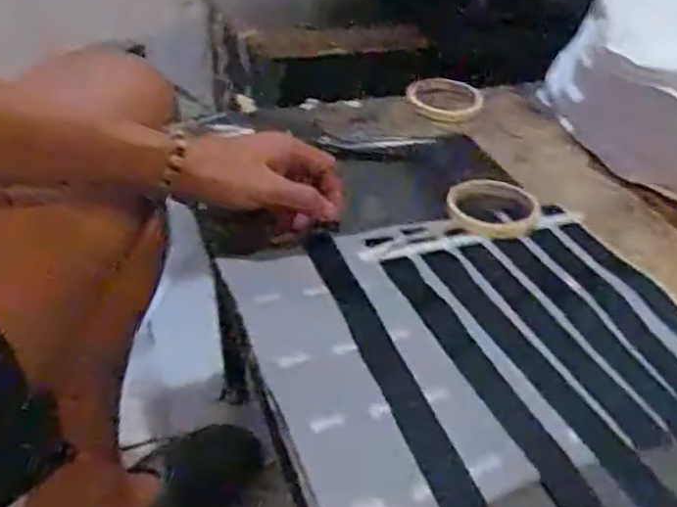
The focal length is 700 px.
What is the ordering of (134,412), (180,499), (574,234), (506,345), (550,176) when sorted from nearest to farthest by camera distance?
1. (506,345)
2. (574,234)
3. (550,176)
4. (180,499)
5. (134,412)

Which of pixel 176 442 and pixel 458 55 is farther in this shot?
pixel 458 55

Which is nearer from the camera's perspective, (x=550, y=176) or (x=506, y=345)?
(x=506, y=345)

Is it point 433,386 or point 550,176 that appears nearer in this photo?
point 433,386

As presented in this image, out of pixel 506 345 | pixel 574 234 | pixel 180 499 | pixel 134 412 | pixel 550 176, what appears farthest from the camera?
pixel 134 412

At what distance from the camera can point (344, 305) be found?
1.718ft

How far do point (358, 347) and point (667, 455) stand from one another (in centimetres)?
21.4

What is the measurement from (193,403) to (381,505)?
1.965 ft

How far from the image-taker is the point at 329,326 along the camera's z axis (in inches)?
19.71

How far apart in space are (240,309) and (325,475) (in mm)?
151

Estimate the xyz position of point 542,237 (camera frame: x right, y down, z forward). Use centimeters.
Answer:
(18.3, -1.4, 60.7)

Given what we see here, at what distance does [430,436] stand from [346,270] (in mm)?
173

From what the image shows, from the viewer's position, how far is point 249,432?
2.944 feet

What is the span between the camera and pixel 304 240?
0.594 meters

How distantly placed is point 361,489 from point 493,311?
0.610 ft

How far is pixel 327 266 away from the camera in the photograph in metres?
0.565

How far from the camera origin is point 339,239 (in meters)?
0.590

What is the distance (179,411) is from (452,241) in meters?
0.489

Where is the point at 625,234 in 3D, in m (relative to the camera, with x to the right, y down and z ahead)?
(0.277, -0.017, 0.637)

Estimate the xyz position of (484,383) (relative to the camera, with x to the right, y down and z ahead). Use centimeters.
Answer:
(9.9, 8.8, 46.6)

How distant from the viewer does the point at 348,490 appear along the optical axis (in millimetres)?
391

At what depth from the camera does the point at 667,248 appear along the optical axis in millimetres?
611

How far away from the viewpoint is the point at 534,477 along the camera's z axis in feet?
1.320
